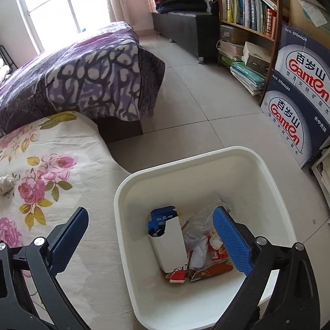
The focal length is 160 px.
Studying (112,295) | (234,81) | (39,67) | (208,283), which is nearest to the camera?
(112,295)

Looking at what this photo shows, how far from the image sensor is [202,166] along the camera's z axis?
0.228 meters

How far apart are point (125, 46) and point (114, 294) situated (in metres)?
0.525

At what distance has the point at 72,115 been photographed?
340mm

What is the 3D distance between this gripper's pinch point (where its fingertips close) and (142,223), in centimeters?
18.8

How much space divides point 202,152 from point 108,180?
15.76 inches

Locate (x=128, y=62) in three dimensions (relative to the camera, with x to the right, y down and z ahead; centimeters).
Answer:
(-9.1, -27.0, 34.0)

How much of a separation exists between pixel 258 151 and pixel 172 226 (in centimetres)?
46.3

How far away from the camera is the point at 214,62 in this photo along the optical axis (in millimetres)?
968

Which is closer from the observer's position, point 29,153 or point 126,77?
point 29,153

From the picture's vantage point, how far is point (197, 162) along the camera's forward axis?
0.728ft

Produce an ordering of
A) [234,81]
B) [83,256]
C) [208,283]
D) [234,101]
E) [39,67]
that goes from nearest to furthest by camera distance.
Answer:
1. [83,256]
2. [208,283]
3. [39,67]
4. [234,101]
5. [234,81]

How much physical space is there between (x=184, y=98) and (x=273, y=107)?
0.442 meters

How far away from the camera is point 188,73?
0.874m

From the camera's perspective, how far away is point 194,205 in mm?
334

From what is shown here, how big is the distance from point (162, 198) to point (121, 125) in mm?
369

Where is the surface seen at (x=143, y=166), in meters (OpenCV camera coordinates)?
(-0.075, 0.004, 0.534)

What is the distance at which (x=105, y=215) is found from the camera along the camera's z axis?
0.618ft

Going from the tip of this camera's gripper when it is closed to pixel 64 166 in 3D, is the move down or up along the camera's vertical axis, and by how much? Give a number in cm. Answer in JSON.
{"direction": "up", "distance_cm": 3.5}

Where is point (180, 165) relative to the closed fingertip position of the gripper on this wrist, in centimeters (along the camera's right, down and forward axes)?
(3.1, -3.7, 8.9)

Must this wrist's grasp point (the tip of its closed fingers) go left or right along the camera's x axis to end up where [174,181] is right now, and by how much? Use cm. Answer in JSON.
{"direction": "right", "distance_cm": 2.4}

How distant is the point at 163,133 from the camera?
1.988ft

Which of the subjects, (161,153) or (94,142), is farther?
(161,153)

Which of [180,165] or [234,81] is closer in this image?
[180,165]

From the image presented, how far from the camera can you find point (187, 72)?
34.74 inches

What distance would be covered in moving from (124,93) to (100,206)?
11.42 inches

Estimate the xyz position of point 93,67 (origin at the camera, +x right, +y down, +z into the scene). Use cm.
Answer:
(-18.3, -26.0, 32.5)
